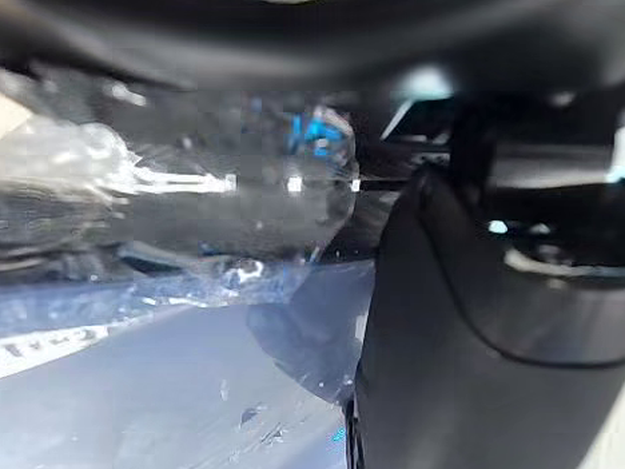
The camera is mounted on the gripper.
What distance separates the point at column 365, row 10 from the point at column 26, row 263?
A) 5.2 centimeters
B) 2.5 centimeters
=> A)
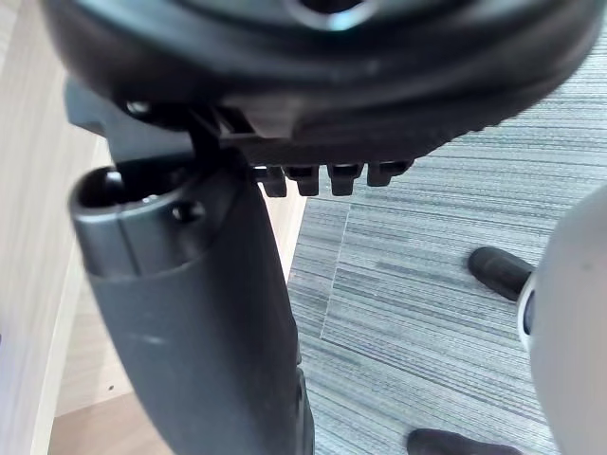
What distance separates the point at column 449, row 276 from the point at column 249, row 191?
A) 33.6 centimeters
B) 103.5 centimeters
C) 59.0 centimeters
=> C)
